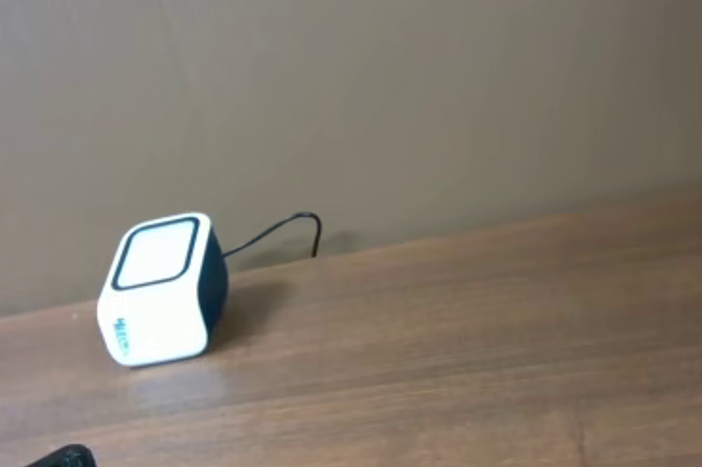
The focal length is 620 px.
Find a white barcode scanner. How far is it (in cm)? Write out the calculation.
Position in the image: (165, 288)
Edges: (98, 302), (226, 278)
Size in pixels = √((226 - 98)² + (302 - 278)²) = 130 px
Physical size ≈ 10.9 cm
Depth = focal length · physical size / size in pixels = 620 · 10.9 / 130 = 52.0 cm
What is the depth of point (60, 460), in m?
0.09
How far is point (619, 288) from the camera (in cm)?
47.4
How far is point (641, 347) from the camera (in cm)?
40.4
